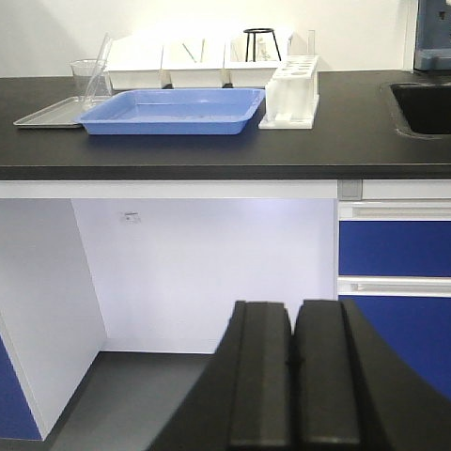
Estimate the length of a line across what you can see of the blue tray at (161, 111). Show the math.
Physical size ≈ 32.5 cm
Endpoints: (87, 111), (255, 111)
Apparent size = 255 − 87 = 168 px
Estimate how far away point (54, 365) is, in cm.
111.8
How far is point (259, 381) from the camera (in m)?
0.084
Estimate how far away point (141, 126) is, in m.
0.827
